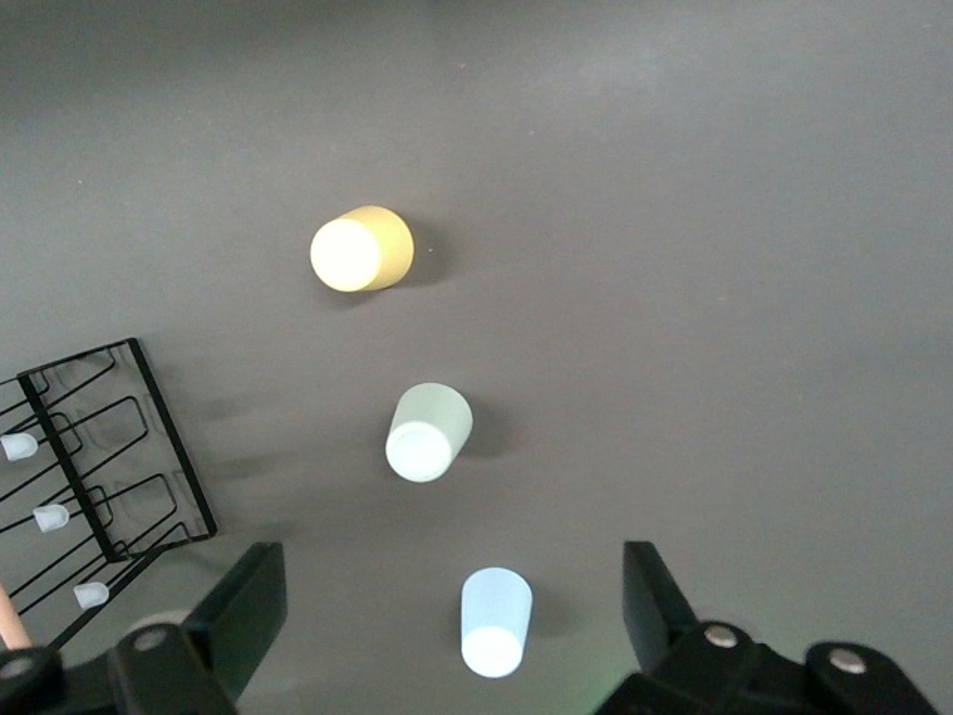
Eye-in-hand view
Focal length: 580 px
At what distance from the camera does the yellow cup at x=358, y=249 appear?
It's 45.2 centimetres away.
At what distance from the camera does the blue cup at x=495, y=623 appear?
It's 54.0 centimetres away.
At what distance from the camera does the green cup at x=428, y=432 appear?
It's 48.5 centimetres away.
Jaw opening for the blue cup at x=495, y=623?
6.8 centimetres
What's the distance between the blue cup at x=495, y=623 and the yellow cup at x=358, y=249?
approx 36.3 centimetres
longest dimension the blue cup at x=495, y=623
Estimated 10.6 centimetres.
